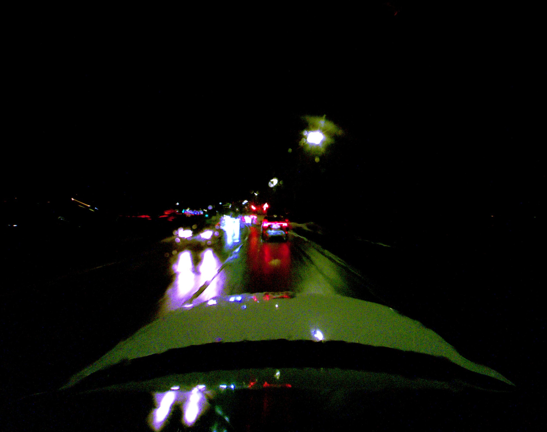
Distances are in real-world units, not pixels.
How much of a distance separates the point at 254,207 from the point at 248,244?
70.9ft

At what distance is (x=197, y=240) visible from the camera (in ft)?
37.0

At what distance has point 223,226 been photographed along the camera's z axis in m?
13.0

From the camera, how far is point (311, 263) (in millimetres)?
6518

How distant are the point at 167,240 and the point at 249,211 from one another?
28002mm

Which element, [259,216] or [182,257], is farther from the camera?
[259,216]

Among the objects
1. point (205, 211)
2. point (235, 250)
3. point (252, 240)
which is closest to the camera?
point (235, 250)

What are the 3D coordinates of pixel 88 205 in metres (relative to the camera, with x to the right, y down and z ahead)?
(-14.06, -0.69, 15.21)

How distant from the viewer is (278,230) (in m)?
12.5

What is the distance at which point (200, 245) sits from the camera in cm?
1127

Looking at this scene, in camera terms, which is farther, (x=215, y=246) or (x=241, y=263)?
(x=215, y=246)

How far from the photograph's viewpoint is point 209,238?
11379mm

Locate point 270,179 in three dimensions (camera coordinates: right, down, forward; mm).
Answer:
(-1366, -6536, 38632)

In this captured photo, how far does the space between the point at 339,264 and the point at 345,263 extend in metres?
0.21

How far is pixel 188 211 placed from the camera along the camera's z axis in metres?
40.1

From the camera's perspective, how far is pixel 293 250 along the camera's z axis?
905cm

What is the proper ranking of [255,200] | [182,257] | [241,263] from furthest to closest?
[255,200] → [182,257] → [241,263]

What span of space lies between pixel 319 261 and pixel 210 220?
8.58m

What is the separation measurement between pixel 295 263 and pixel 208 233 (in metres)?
6.75

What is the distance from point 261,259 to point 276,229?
5.42m

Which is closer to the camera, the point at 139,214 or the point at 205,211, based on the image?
the point at 139,214

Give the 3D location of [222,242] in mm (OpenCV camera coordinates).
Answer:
(-3238, 1602, 12203)

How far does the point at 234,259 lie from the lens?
24.2 feet
